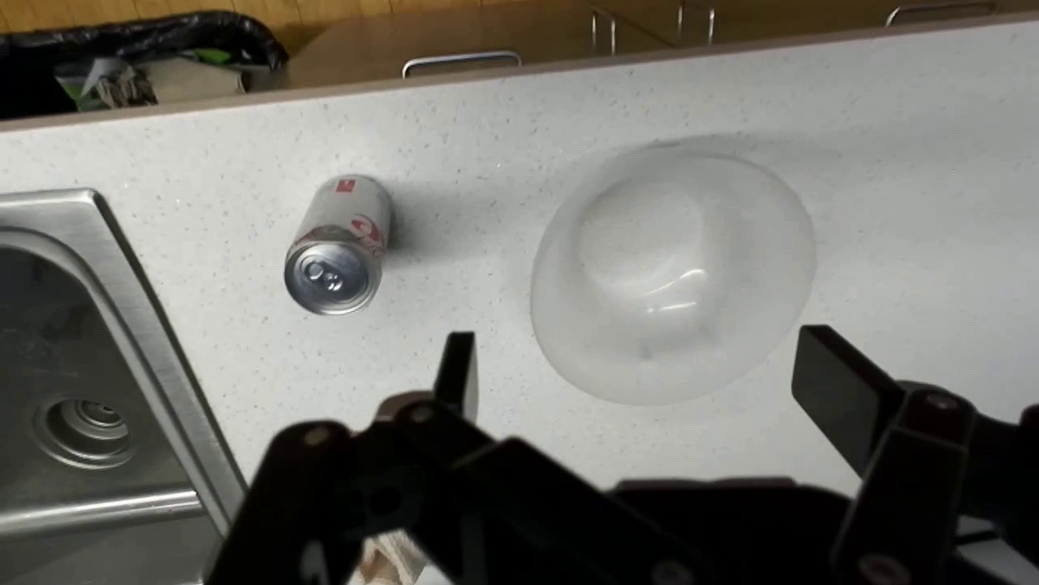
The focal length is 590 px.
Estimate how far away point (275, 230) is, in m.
0.444
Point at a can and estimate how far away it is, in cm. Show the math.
Position in the image: (334, 258)
Edge pixels: (295, 237), (384, 252)
Size in pixels = √((384 - 295)² + (252 - 237)²) = 90 px
Actual size ≈ 5.2 cm
Depth = focal length × actual size / size in pixels = 590 × 5.2 / 90 = 34.1 cm
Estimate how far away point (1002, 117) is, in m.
0.458
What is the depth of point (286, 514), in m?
0.087
